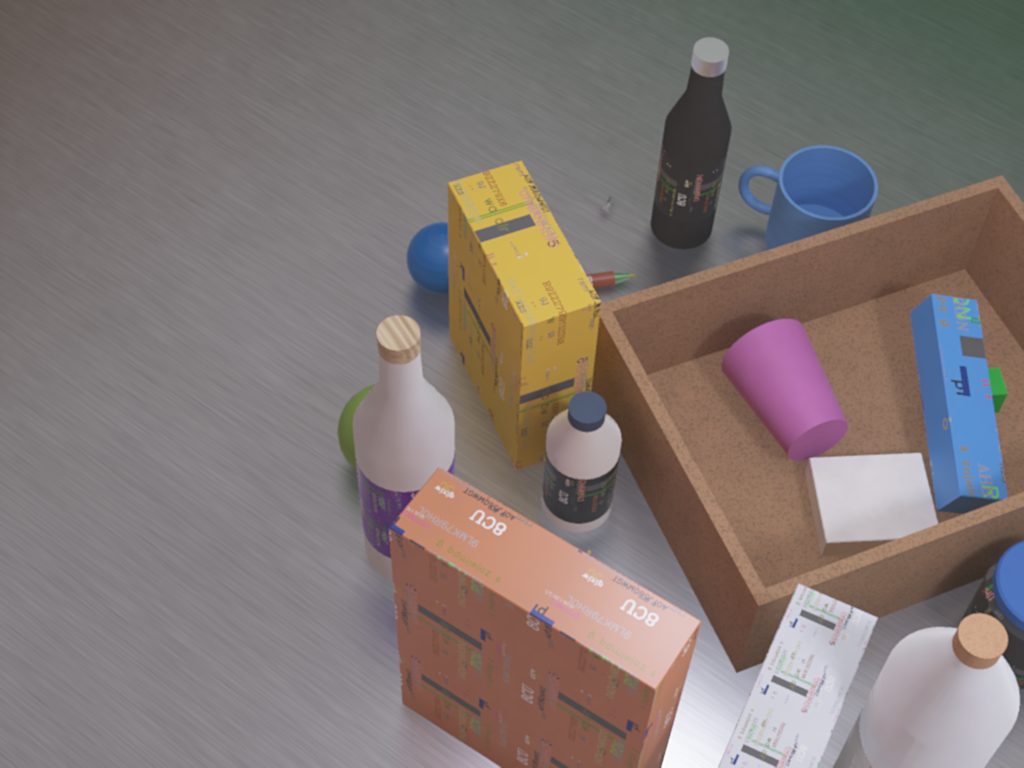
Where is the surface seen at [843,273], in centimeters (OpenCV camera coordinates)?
(29.8, -9.9, 146.7)

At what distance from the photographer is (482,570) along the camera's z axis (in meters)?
1.042

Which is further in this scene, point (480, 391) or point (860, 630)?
point (480, 391)

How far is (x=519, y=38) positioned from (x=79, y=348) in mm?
570

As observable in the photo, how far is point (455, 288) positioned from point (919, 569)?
0.453m

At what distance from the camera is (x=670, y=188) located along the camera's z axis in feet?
4.919

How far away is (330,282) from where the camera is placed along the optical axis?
152.8cm

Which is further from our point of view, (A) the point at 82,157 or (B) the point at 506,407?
(A) the point at 82,157

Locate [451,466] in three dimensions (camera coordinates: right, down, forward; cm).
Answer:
(-4.6, 6.3, 124.6)

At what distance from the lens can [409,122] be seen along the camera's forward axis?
64.75 inches

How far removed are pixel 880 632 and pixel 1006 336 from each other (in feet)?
1.106

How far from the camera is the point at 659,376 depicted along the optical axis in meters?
1.473

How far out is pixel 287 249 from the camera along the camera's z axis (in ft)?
5.082

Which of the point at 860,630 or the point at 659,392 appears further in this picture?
the point at 659,392

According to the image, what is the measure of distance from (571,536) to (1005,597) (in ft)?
1.164

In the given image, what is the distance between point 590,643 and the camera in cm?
101.5

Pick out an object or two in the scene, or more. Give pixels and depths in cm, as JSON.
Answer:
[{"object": "cup", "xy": [786, 388], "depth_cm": 138.3}, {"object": "bottle", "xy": [693, 153], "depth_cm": 145.0}]

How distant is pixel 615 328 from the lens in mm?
1357
